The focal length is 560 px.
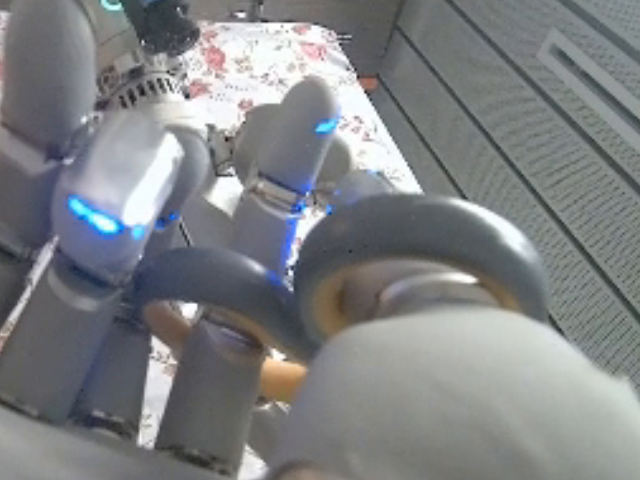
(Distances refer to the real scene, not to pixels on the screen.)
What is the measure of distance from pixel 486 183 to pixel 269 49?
37.87 inches

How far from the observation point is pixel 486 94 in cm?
203.8

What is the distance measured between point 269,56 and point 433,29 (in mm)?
1128

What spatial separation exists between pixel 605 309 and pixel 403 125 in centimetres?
100.4

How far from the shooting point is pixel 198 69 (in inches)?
47.36

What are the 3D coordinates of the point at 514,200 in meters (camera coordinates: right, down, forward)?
(0.536, -0.097, 1.919)

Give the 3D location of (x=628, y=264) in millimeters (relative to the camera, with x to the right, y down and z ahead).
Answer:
(692, 64, 1609)

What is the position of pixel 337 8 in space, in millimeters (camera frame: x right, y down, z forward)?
(34, -802, 2313)

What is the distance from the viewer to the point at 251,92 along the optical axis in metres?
1.210

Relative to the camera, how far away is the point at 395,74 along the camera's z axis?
245.6 cm

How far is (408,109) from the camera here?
7.766ft

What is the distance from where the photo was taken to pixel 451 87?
216.7 cm

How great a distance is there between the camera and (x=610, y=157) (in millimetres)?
1659

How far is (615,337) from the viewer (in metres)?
1.632

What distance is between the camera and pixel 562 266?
1.769m
